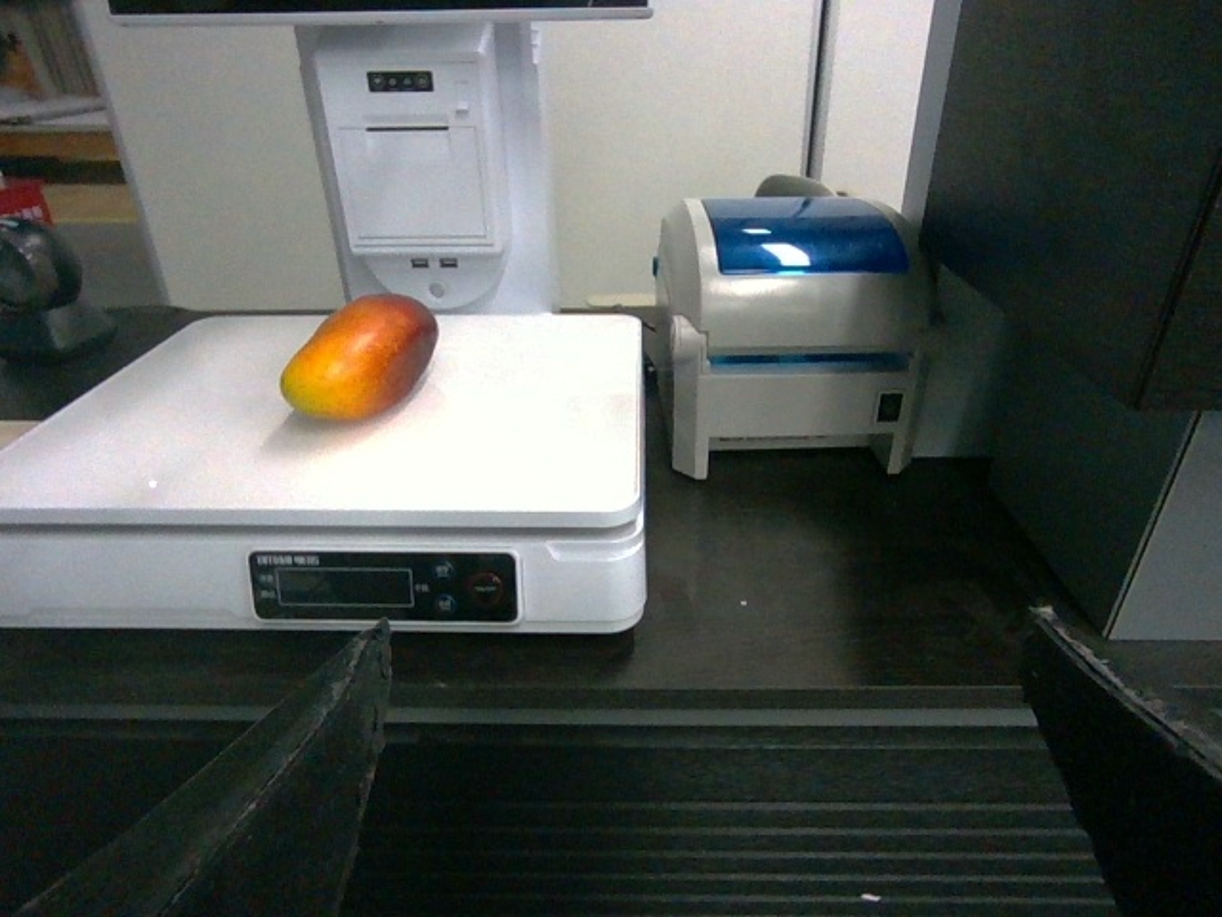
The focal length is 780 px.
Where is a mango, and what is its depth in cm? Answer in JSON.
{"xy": [359, 356], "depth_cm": 42.0}
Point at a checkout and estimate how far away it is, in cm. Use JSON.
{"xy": [726, 805], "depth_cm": 42.0}
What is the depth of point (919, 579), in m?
0.461
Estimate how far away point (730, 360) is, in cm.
51.6
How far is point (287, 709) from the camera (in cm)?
8.3
